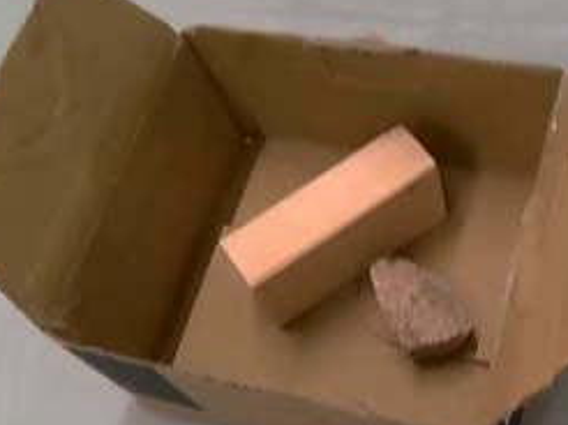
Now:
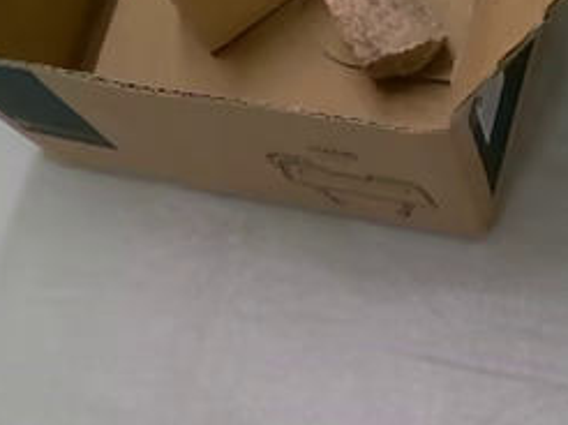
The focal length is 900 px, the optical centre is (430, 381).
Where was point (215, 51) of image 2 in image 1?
[284, 326]
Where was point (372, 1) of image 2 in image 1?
[414, 299]
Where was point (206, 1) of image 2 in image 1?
[281, 296]
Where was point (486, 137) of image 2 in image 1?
out of view
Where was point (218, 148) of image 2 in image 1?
[292, 422]
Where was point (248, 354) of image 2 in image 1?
out of view
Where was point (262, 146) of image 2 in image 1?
out of view
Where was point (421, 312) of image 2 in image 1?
out of view
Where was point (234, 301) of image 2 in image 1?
out of view
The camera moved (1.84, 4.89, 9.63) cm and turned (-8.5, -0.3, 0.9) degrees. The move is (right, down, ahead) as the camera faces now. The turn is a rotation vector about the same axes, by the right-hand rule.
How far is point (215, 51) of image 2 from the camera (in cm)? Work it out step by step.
Match in image 1: (284, 326)
Lens distortion: small
Corrected for the turn = (284, 326) rotated by (8.5, 0.3, -0.9) degrees = (284, 192)
Shift in y = 192 - 51 = 141 px
Pixels from centre = 192 - 381 = -189 px
Depth = (focal length * move down - pixels from centre * move ahead) / shift = (900 * 4.89 - (-189) * 9.63) / 141 = (4401 - (-1820.07)) / 141 = 6221.07 / 141 = 44.1 cm
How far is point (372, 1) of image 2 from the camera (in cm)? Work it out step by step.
Match in image 1: (414, 299)
Lens distortion: small
Corrected for the turn = (414, 299) rotated by (8.5, 0.3, -0.9) degrees = (416, 162)
Shift in y = 162 - 1 = 161 px
Pixels from centre = 162 - 381 = -219 px
Depth = (focal length * move down - pixels from centre * move ahead) / shift = (900 * 4.89 - (-219) * 9.63) / 161 = (4401 - (-2108.97)) / 161 = 6509.97 / 161 = 40.4 cm
